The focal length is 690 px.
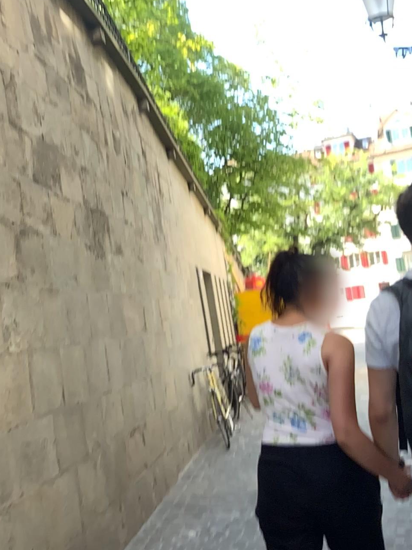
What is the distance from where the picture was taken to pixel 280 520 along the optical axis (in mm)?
2249

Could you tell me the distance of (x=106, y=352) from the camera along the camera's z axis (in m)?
4.98

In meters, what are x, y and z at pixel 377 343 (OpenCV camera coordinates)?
(0.50, 0.20, 2.05)

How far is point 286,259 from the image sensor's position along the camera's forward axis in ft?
7.80

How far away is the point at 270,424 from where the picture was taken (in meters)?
2.34

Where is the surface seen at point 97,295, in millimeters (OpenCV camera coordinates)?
(-783, 144, 4979)

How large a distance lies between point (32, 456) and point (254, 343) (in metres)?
1.72

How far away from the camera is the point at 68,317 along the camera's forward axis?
14.2ft

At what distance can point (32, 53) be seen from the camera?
176 inches

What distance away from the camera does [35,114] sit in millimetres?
4303

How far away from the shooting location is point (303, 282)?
233 cm

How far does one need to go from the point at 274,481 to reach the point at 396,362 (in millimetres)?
585

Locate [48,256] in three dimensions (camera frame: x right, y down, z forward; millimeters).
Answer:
(-952, -112, 4171)

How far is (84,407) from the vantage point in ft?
14.5

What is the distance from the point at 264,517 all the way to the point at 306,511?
0.15 metres

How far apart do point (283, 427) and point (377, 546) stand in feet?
1.60
